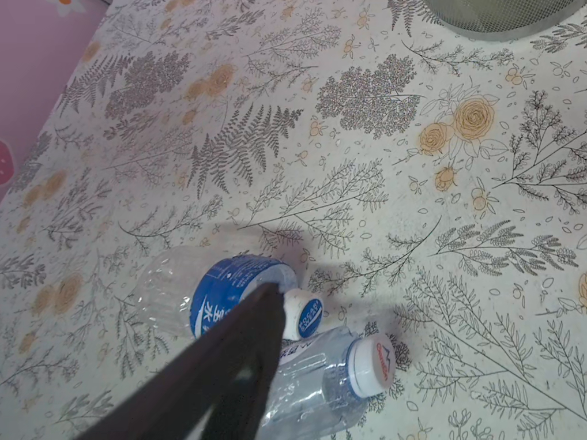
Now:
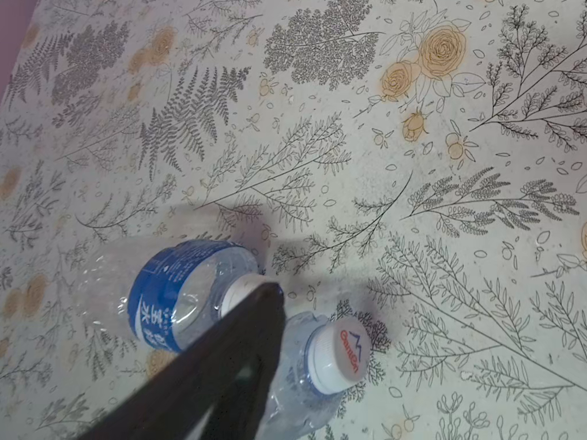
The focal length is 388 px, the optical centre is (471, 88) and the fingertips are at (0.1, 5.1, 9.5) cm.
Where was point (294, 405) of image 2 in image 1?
[322, 409]
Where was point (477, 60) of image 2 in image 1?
[502, 130]
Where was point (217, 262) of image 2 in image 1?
[273, 275]
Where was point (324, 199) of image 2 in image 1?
[361, 231]
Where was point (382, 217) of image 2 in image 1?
[412, 252]
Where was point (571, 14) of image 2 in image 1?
[580, 104]
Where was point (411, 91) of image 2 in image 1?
[445, 149]
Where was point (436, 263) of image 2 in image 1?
[456, 296]
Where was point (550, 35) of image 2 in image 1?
[563, 118]
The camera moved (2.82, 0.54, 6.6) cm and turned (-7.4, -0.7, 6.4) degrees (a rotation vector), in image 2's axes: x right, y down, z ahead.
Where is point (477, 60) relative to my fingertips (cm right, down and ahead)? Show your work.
Match in image 1: (502, 130)
Lens distortion: small
With the camera's turn undone = (502, 130) rotated by (7.4, 0.7, -6.4) degrees = (508, 76)
Shift in x = 508 − 477 = 31 px
Pixels from centre = 508 − 471 = 37 px
Depth = (focal length × move right − pixels from centre × move ahead) ÷ shift = (388 × 2.82 − 37 × 6.6) ÷ 31 = (1094.16 − 244.2) ÷ 31 = 849.96 ÷ 31 = 27.4 cm
Right of the camera ≈ 0.4 cm
Down from the camera ≈ -1.8 cm
Offset = (right, down, depth) − fingertips = (0.4, -1.8, 27.4) − (0.1, 5.1, 9.5) = (0.3, -6.9, 17.9) cm
Between the fingers? no
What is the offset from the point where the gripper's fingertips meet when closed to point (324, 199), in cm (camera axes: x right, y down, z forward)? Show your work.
Match in image 1: (361, 231)
Lens distortion: small
With the camera's turn undone = (361, 231) rotated by (7.4, 0.7, -6.4) degrees = (383, 187)
Shift in x = 383 − 324 = 59 px
Pixels from centre = 383 − 471 = -88 px
Depth = (focal length × move right − pixels from centre × move ahead) ÷ shift = (388 × 2.82 − (-88) × 6.6) ÷ 59 = (1094.16 − (-580.8)) ÷ 59 = 1674.96 ÷ 59 = 28.4 cm
Right of the camera ≈ -10.8 cm
Down from the camera ≈ 7.6 cm
Offset = (right, down, depth) − fingertips = (-10.8, 7.6, 28.4) − (0.1, 5.1, 9.5) = (-10.9, 2.5, 18.9) cm
Between the fingers? no
